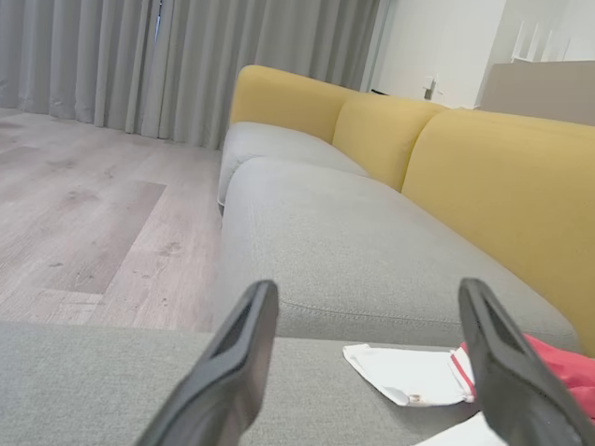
sensor-to-point at (111, 248) distance ... 4.9 ft
front-most of the point at (48, 267), the point at (224, 25) ... the point at (48, 267)
greater camera distance (the point at (171, 39), the point at (369, 128)) ... the point at (171, 39)
